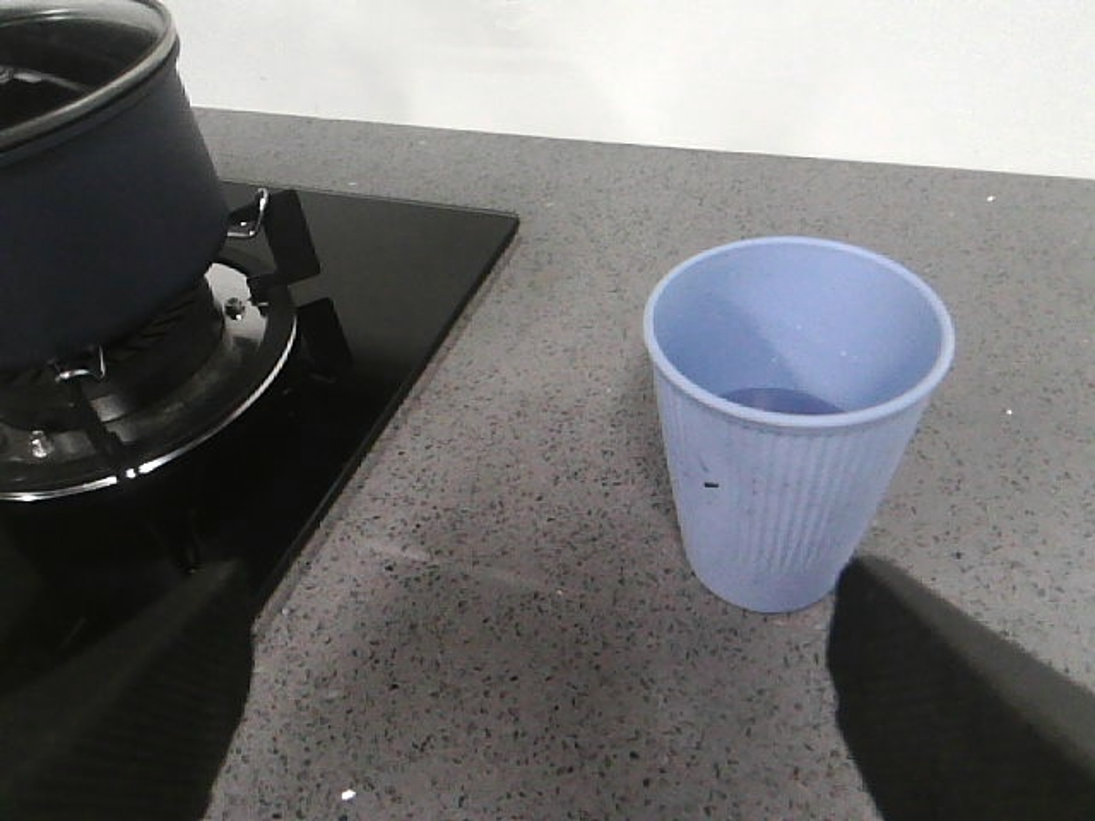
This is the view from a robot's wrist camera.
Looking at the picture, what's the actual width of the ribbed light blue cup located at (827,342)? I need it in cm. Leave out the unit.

7.6

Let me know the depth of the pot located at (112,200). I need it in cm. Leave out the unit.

29.9

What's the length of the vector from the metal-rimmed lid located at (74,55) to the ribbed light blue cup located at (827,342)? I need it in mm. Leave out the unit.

308

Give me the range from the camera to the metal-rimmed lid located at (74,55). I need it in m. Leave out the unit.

0.333

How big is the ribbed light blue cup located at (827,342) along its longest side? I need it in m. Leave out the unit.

0.115

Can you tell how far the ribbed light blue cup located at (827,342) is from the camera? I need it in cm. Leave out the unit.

27.4

